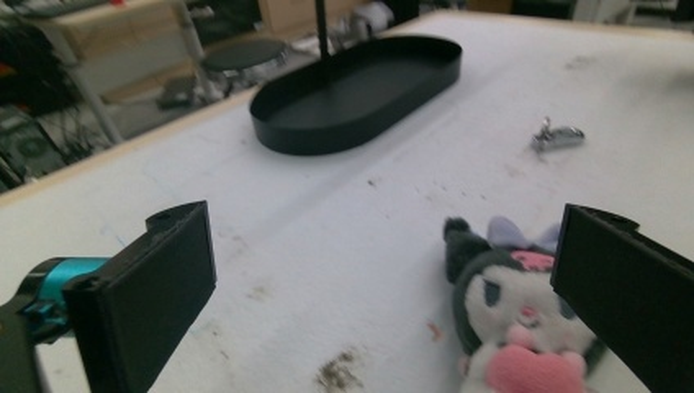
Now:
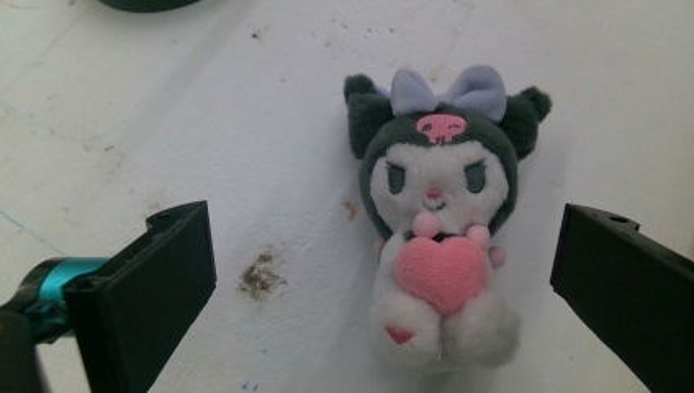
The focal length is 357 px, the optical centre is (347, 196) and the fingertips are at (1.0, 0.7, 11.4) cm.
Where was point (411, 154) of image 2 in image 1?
[507, 274]
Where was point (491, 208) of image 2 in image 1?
[585, 338]
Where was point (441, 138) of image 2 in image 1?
[534, 267]
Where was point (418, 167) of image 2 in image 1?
[513, 286]
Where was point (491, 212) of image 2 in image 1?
[584, 342]
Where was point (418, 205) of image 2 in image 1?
[512, 319]
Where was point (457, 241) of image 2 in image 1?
[552, 355]
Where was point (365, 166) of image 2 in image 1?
[460, 284]
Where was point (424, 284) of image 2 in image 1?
[520, 384]
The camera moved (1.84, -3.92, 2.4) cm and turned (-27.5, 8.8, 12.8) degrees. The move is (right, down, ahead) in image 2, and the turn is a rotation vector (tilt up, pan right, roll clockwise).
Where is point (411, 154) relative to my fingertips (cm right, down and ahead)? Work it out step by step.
Same point in image 1: (507, 274)
Lens distortion: small
Without the rotation = (507, 274) rotated by (27.5, -8.8, -12.8) degrees = (442, 70)
Shift in y = 70 - 154 = -84 px
Pixels from centre = 70 - 196 = -126 px
Depth = (focal length × move down - pixels from centre × move ahead) / shift = (357 × (-3.92) - (-126) × 2.4) / (-84) = (-1399.44 - (-302.4)) / (-84) = -1097.04 / (-84) = 13.1 cm
Right of the camera = (x - centre x) × depth / focal length = (411 - 347) × 13.1 / 357 = 2.3 cm
Down from the camera = (y - centre y) × depth / focal length = (154 - 196) × 13.1 / 357 = -1.5 cm
Offset = (right, down, depth) - fingertips = (2.3, -1.5, 13.1) - (1.0, 0.7, 11.4) = (1.3, -2.2, 1.7) cm
If I closed now, would that point be between the fingertips? no
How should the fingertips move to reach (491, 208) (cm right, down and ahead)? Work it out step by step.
Same point in image 1: (585, 338)
Lens distortion: small
Without the rotation = (585, 338) rotated by (27.5, -8.8, -12.8) degrees = (510, 113)
Shift in y = 113 - 208 = -95 px
Pixels from centre = 113 - 196 = -83 px
Depth = (focal length × move down - pixels from centre × move ahead) / shift = (357 × (-3.92) - (-83) × 2.4) / (-95) = (-1399.44 - (-199.2)) / (-95) = -1200.24 / (-95) = 12.6 cm
Right of the camera = (x - centre x) × depth / focal length = (491 - 347) × 12.6 / 357 = 5.1 cm
Down from the camera = (y - centre y) × depth / focal length = (208 - 196) × 12.6 / 357 = 0.4 cm
Offset = (right, down, depth) - fingertips = (5.1, 0.4, 12.6) - (1.0, 0.7, 11.4) = (4.1, -0.3, 1.2) cm
If I closed now, would that point be between the fingertips? maybe
